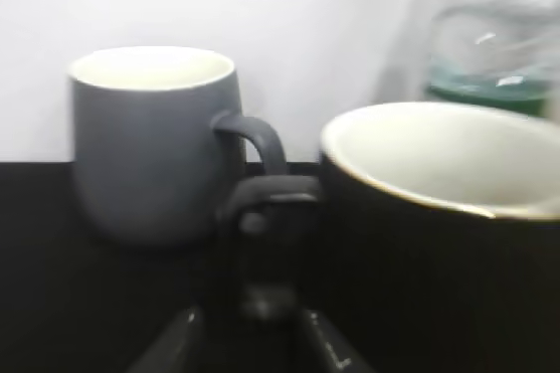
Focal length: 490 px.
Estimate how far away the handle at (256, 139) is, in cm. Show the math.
Real span ≈ 3.5 cm
Opposite edges: (226, 114), (286, 164)
Span in the image = √((286 − 226)² + (164 − 114)²) = 78 px
Distance = focal length × real span / span in the image = 490 × 3.5 / 78 = 22.0 cm
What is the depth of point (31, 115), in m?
0.32
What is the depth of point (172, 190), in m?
0.23
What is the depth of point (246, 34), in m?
0.30
